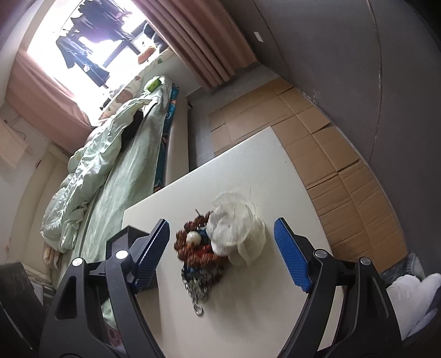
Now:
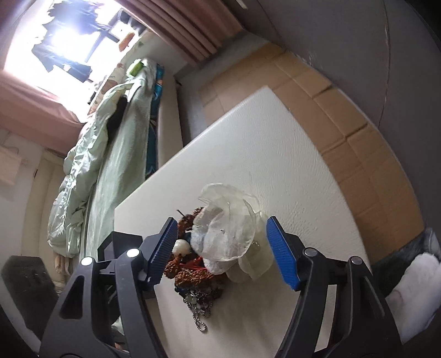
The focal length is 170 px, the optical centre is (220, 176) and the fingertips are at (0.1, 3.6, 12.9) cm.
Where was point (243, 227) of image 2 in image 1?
[243, 222]
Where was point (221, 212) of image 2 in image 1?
[227, 215]
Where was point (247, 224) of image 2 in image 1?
[246, 221]
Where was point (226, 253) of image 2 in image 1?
[230, 240]
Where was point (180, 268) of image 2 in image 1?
[192, 254]
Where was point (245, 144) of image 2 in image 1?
[249, 169]
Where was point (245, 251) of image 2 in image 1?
[243, 240]
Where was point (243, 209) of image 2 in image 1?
[244, 211]
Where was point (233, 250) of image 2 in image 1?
[235, 238]
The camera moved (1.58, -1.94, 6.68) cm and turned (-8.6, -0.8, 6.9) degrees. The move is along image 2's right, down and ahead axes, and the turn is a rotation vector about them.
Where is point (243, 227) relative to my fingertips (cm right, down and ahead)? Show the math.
In image 1: (243, 222)
Lens distortion: small
Without the rotation = (243, 222) rotated by (8.6, 0.8, -6.9) degrees = (248, 192)
Shift in y = 192 - 227 = -35 px
Pixels from centre = 192 - 176 = 16 px
Depth = (focal length * move down - pixels from centre * move ahead) / shift = (170 * (-1.94) - 16 * 6.68) / (-35) = (-329.8 - 106.88) / (-35) = -436.68 / (-35) = 12.5 cm
Right of the camera: about 1.7 cm
Down from the camera: about 3.9 cm
From the fingertips = (right, down, depth) - fingertips = (1.7, 3.9, 12.5) - (0.1, 3.6, 12.9) = (1.6, 0.3, -0.4) cm
Is that point where the fingertips would close? yes
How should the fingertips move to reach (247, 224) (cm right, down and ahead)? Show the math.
In image 1: (246, 221)
Lens distortion: small
Without the rotation = (246, 221) rotated by (8.6, 0.8, -6.9) degrees = (251, 191)
Shift in y = 191 - 224 = -33 px
Pixels from centre = 191 - 176 = 15 px
Depth = (focal length * move down - pixels from centre * move ahead) / shift = (170 * (-1.94) - 15 * 6.68) / (-33) = (-329.8 - 100.2) / (-33) = -430 / (-33) = 13.0 cm
Right of the camera = (x - centre x) * depth / focal length = (247 - 220) * 13.0 / 170 = 2.1 cm
Down from the camera = (y - centre y) * depth / focal length = (224 - 176) * 13.0 / 170 = 3.7 cm
From the fingertips = (right, down, depth) - fingertips = (2.1, 3.7, 13.0) - (0.1, 3.6, 12.9) = (2.0, 0.1, 0.1) cm
Is that point where the fingertips would close? maybe
